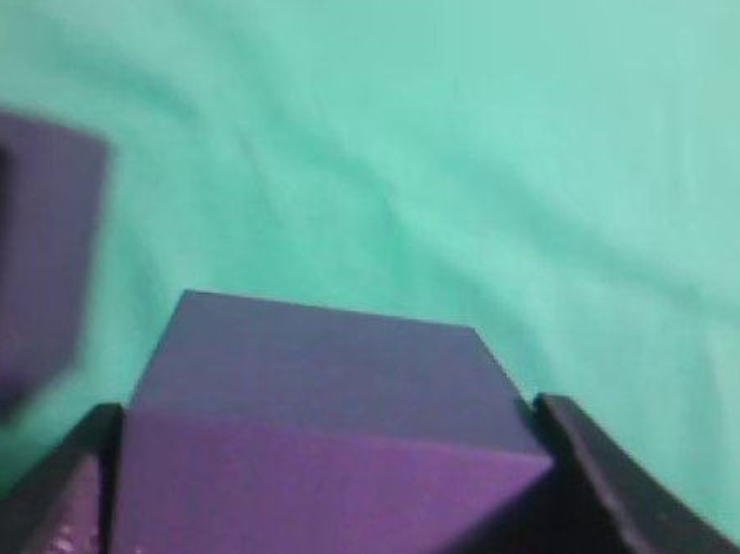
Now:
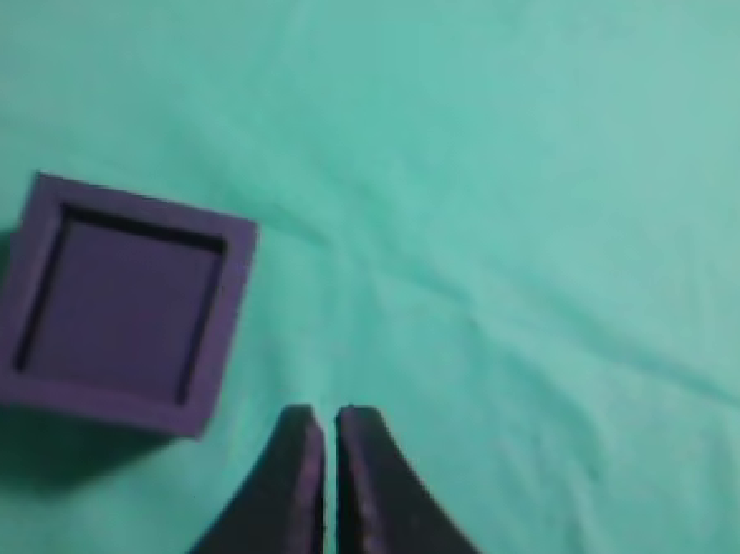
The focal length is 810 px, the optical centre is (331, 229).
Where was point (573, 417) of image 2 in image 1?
[515, 333]
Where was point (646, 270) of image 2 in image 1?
[623, 149]
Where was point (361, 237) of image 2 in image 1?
[242, 106]
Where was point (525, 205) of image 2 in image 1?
[470, 64]
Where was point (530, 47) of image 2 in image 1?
out of view
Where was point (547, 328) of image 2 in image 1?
[488, 223]
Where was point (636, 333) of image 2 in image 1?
[604, 229]
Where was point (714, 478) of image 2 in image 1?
[688, 408]
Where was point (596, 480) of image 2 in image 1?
hidden
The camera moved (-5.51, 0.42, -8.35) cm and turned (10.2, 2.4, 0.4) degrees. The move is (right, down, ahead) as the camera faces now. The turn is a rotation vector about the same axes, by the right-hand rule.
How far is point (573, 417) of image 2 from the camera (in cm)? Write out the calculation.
Match in image 1: (515, 333)
Lens distortion: small
Corrected for the turn = (515, 333) rotated by (-10.2, -2.4, -0.4) degrees = (487, 482)
Disparity in x = 487 - 573 = -86 px
Pixels from centre = 487 - 331 = 156 px
Depth = (focal length * move right - pixels from centre * move ahead) / disparity = (810 * (-5.51) - 156 * (-8.35)) / (-86) = (-4463.1 - (-1302.6)) / (-86) = -3160.5 / (-86) = 36.8 cm
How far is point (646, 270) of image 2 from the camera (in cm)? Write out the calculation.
Match in image 1: (623, 149)
Lens distortion: small
Corrected for the turn = (623, 149) rotated by (-10.2, -2.4, -0.4) degrees = (585, 292)
Disparity in x = 585 - 646 = -61 px
Pixels from centre = 585 - 331 = 254 px
Depth = (focal length * move right - pixels from centre * move ahead) / disparity = (810 * (-5.51) - 254 * (-8.35)) / (-61) = (-4463.1 - (-2120.9)) / (-61) = -2342.2 / (-61) = 38.4 cm
